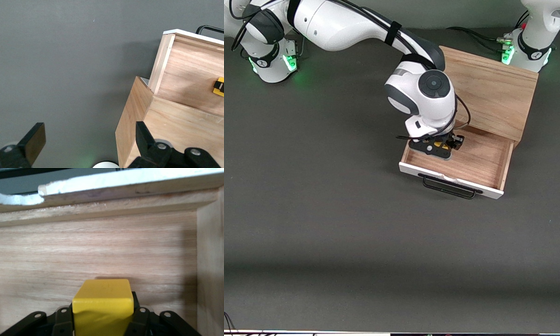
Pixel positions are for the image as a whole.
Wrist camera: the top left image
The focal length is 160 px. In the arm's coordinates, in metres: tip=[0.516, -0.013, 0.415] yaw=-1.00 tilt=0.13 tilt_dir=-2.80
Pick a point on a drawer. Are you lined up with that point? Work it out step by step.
Drawer: pixel (190, 69)
Spot straight below the gripper: (101, 65)
Gap right in the image ≈ 0.261 m
Gap up in the image ≈ 0.006 m (measured in the arm's xy plane; from this camera angle, the point appears below the landing spot)
Image right, in the arm's axes = (cos(yaw), sin(yaw)) = (cos(-1.00), sin(-1.00)) = (0.540, -0.841)
Image up, in the arm's axes = (-sin(yaw), cos(yaw)) = (0.841, 0.540)
Move = gap right × image right + gap up × image up = 0.261 × (0.540, -0.841) + 0.006 × (0.841, 0.540) = (0.146, -0.216) m
Target = tip + move = (0.516, -0.013) + (0.146, -0.216) = (0.662, -0.229) m
Length of the move = √(0.146² + (-0.216)²) = 0.261 m
Lined up (within 0.02 m)? 0.261 ≥ 0.02, so no
